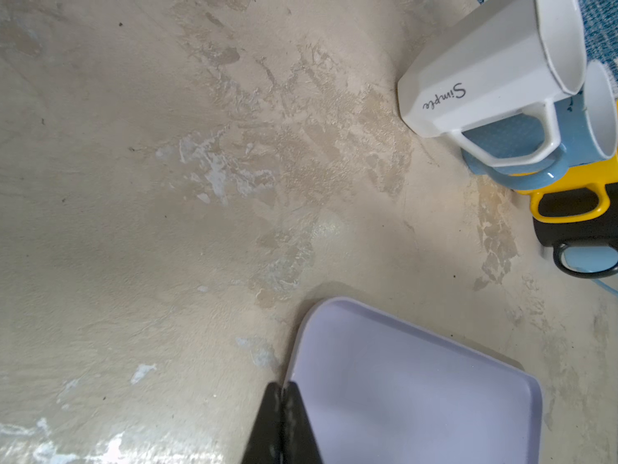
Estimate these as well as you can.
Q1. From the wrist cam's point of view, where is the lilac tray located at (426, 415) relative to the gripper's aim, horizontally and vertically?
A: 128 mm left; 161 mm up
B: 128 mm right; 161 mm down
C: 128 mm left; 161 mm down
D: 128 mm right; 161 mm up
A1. B

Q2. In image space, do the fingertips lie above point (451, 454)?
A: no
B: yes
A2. B

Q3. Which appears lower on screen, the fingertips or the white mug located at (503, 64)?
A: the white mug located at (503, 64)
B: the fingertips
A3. B

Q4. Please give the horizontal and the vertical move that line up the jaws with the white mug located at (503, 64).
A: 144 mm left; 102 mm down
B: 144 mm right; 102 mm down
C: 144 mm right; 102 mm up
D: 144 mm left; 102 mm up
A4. C

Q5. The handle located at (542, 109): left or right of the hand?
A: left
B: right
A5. B

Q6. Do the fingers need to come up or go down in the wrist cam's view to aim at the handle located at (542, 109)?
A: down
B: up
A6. B

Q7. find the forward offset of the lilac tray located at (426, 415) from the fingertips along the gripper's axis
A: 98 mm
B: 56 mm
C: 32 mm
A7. A

